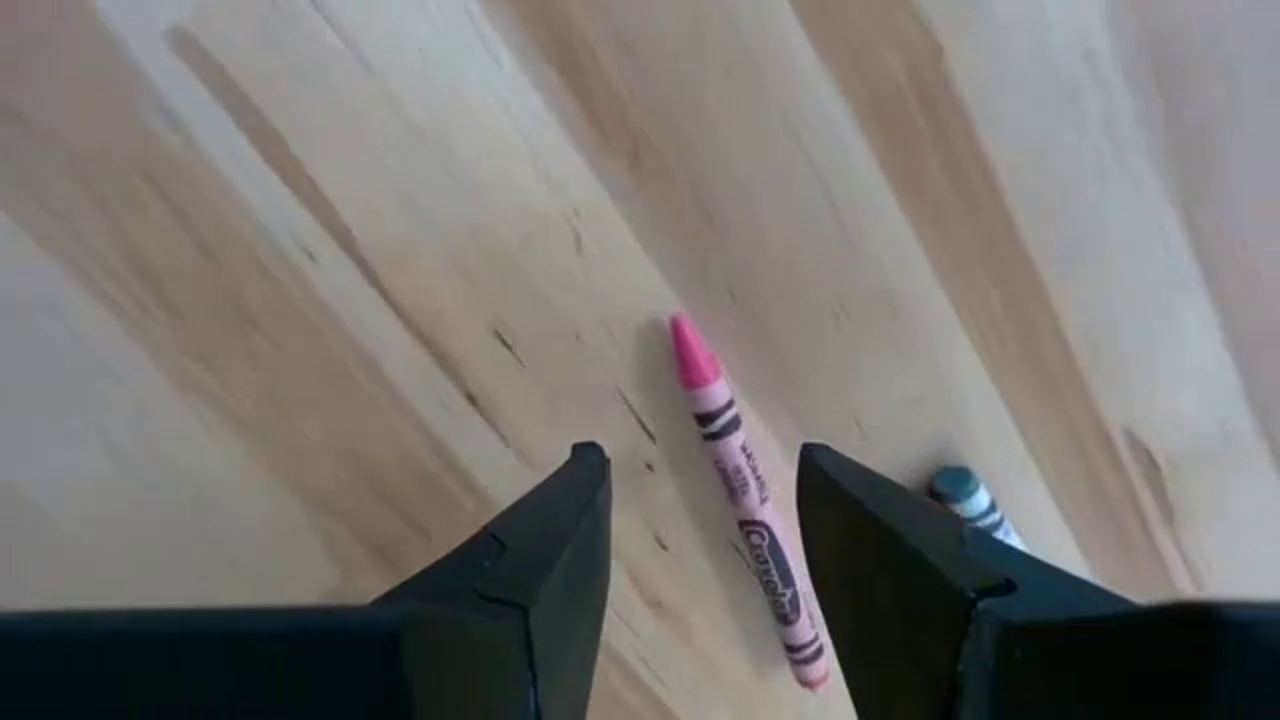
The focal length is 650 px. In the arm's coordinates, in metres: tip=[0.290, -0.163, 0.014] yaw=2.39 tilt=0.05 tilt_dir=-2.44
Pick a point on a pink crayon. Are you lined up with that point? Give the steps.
Pink crayon: pixel (747, 507)
Where the gripper would land: (704, 419)
Gap right in the picture ≈ 0.010 m
Gap up in the picture ≈ -0.021 m
Picture right, in the arm's axes = (cos(yaw), sin(yaw)) = (cos(2.39), sin(2.39)) = (-0.731, 0.683)
Picture up, in the arm's axes = (-sin(yaw), cos(yaw)) = (-0.683, -0.731)
Move = gap right * picture right + gap up * picture up = 0.010 * (-0.731, 0.683) + (-0.021) * (-0.683, -0.731) = (0.007, 0.022) m
New position = tip + move = (0.290, -0.163) + (0.007, 0.022) = (0.297, -0.141) m
Length of the move = sqrt(0.007^2 + 0.022^2) = 0.023 m
Lined up (within 0.02 m)? 0.023 >= 0.02, so no
